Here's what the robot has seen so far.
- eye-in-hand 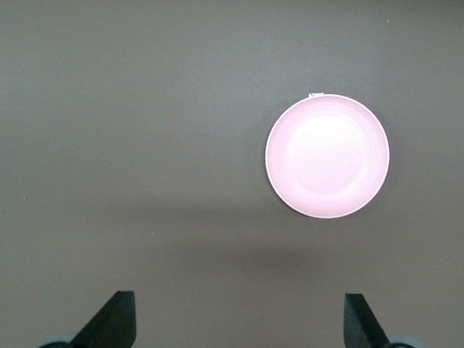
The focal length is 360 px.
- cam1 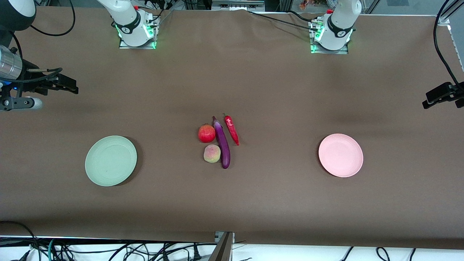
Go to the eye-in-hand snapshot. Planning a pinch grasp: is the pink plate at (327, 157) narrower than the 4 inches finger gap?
no
